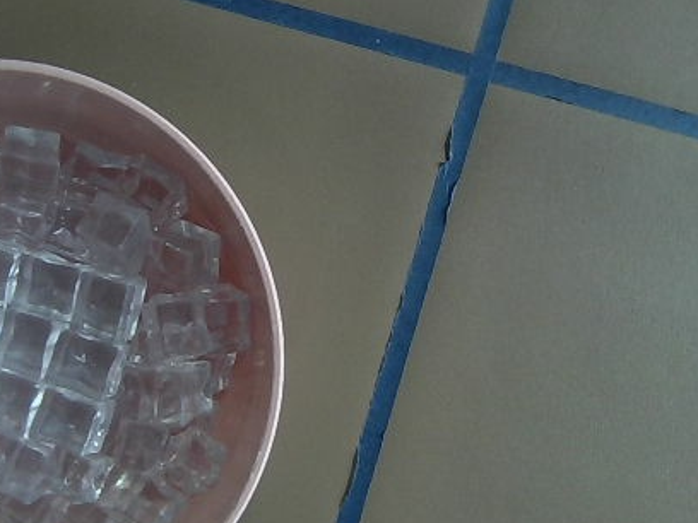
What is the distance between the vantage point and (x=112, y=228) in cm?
30.4

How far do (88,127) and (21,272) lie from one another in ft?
0.202

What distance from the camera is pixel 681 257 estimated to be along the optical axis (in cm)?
36.1

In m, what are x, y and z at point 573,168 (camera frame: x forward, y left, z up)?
(0.360, -0.099, 0.041)

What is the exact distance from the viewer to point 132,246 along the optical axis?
0.305m

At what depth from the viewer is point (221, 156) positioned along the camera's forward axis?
35.5 cm

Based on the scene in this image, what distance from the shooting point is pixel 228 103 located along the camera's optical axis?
0.356 meters

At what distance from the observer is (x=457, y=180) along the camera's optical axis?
1.176 ft

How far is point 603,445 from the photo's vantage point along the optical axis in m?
0.358

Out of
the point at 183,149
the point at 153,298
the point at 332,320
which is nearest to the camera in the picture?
the point at 183,149

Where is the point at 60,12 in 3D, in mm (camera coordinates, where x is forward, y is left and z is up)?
(355, 130, 113)

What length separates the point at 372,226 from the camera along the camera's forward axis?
35.6 cm

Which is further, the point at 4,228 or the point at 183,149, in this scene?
the point at 4,228

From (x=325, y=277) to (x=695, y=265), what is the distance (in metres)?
0.163

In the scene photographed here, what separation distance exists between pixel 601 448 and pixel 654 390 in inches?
1.37

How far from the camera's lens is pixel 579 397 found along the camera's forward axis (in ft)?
1.174

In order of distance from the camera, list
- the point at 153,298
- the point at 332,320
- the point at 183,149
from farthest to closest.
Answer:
1. the point at 332,320
2. the point at 153,298
3. the point at 183,149

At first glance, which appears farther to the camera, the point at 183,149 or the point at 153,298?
the point at 153,298

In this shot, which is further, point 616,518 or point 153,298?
point 616,518

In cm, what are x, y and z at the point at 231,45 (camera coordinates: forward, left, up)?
(35.7, 5.3, 9.7)

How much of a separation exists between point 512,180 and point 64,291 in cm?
19.7

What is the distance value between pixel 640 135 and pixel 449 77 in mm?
88

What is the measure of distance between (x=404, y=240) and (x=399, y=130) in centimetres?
4.9
